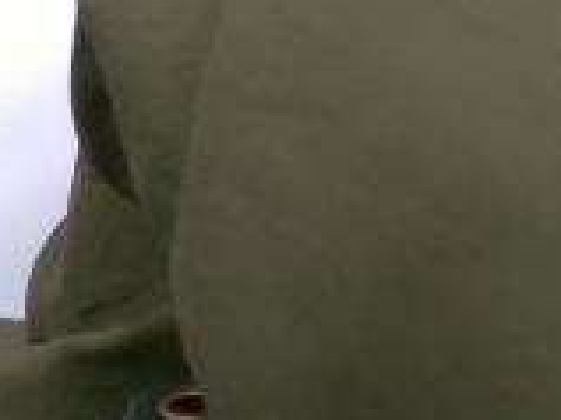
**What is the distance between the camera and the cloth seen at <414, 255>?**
6 cm from the camera.

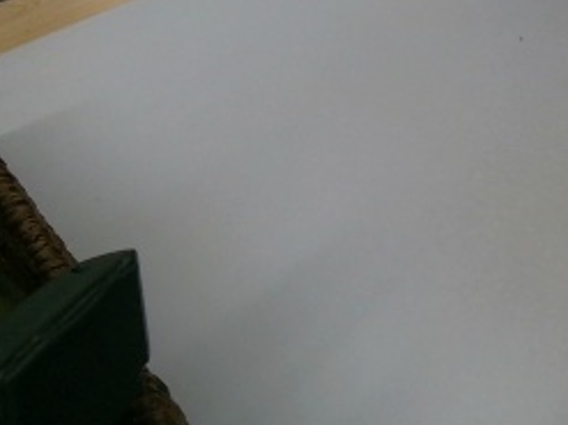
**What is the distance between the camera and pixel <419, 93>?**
34 cm from the camera.

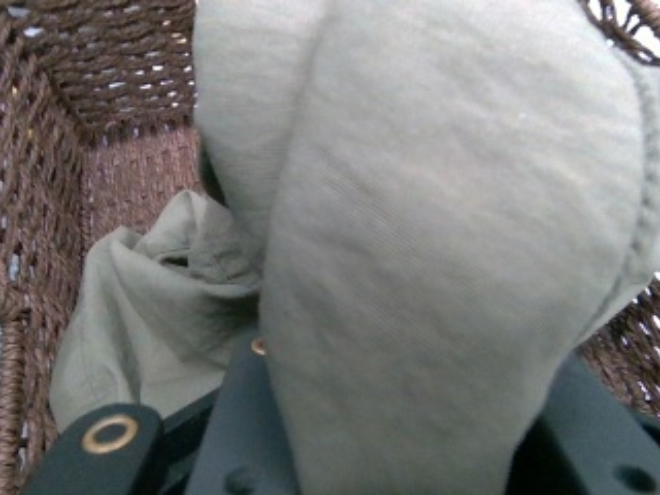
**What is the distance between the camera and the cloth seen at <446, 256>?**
5 cm from the camera.

